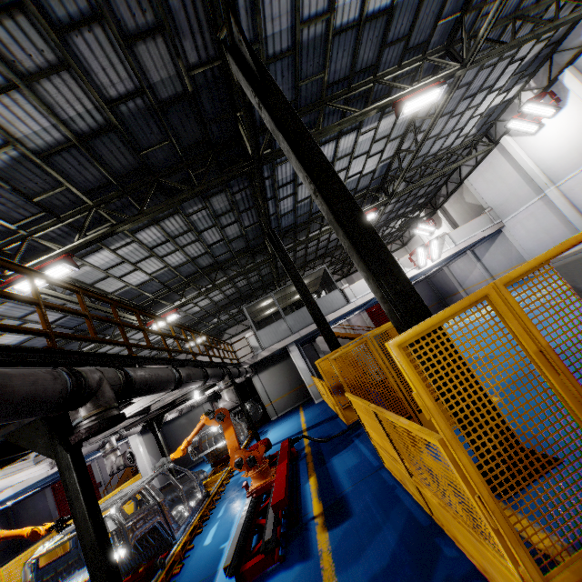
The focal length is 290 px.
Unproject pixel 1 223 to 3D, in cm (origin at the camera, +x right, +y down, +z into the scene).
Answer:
(-748, -175, 752)

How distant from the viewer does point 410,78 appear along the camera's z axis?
407 inches

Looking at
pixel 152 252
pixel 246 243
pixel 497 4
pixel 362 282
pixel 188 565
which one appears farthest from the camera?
pixel 362 282

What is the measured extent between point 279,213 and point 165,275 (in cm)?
634

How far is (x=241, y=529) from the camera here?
17.3 ft

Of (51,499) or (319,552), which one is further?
(51,499)

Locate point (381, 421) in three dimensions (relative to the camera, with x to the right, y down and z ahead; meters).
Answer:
(1.19, 1.72, 3.84)

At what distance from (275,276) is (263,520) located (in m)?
16.3

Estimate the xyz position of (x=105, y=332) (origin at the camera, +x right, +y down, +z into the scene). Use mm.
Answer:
(-10505, 2337, 16438)

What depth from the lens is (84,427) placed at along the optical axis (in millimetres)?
3398

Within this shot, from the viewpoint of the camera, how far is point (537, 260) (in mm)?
2355

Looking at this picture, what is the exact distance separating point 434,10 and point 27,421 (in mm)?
13077

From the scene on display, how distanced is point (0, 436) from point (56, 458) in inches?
41.7

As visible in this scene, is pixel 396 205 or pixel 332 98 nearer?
pixel 332 98

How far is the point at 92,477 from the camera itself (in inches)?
1061

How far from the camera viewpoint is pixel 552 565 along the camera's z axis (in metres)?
2.43

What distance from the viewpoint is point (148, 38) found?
5.64m

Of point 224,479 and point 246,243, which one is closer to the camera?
point 224,479

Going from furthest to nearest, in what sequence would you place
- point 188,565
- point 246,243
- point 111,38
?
point 246,243
point 188,565
point 111,38

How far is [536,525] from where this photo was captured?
2.84 meters

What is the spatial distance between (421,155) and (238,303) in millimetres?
16608

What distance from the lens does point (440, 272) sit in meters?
29.0

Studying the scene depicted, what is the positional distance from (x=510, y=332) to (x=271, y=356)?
17997 mm
